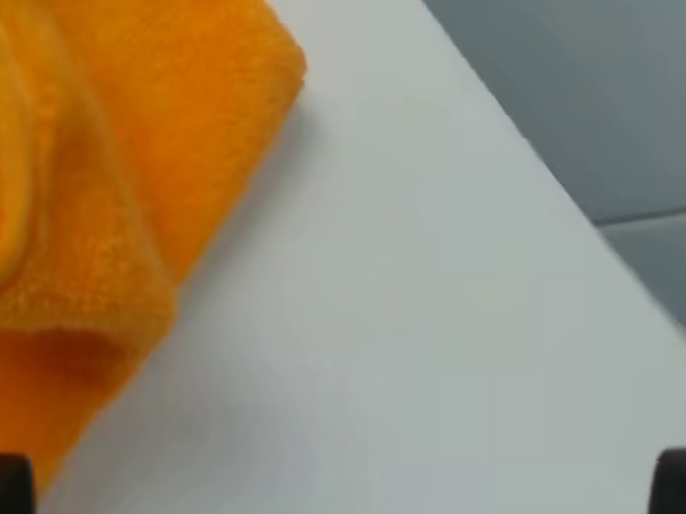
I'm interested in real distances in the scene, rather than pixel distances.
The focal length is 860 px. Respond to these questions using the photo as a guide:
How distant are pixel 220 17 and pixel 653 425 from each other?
0.239 metres

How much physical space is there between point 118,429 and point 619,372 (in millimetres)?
206

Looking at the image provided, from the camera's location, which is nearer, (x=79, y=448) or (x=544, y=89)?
(x=79, y=448)

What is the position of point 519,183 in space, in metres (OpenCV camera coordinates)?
(0.063, -0.026, 0.315)

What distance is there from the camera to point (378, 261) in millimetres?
268

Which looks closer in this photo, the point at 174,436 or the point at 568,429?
the point at 174,436

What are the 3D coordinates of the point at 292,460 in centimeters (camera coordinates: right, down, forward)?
(-1.4, 5.6, 23.9)

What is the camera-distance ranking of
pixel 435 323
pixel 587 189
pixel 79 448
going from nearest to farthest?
pixel 79 448, pixel 435 323, pixel 587 189

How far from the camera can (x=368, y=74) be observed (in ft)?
0.899

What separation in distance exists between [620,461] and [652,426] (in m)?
0.025

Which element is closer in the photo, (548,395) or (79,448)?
(79,448)

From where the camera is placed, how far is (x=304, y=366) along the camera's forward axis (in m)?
0.246

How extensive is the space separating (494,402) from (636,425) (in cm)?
8.1

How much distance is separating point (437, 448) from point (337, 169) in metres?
0.093

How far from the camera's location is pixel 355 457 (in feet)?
0.831

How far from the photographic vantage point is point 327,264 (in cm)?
25.5

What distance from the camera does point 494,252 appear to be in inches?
11.88

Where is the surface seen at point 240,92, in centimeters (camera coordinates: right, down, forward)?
(-2.5, -4.0, 21.3)

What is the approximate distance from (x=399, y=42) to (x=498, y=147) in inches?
2.15

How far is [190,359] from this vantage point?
0.224 meters

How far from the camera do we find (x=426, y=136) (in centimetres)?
28.7

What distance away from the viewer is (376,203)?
0.270 metres

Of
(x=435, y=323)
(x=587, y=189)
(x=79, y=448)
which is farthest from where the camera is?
(x=587, y=189)
